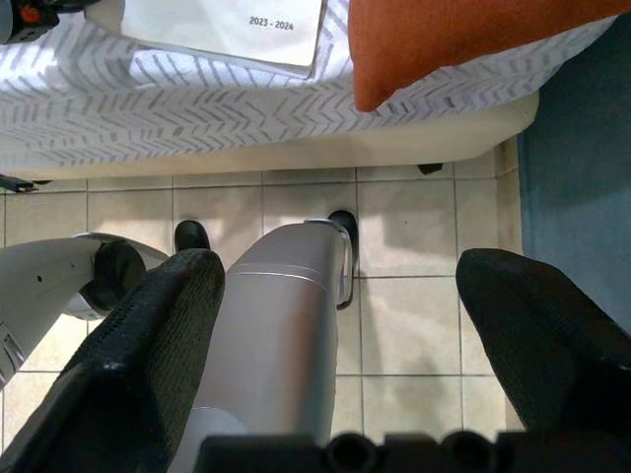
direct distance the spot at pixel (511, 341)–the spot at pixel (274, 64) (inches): 12.2
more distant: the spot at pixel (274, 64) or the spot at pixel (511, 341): spot at pixel (274, 64)
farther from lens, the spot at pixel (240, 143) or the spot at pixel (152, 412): spot at pixel (240, 143)
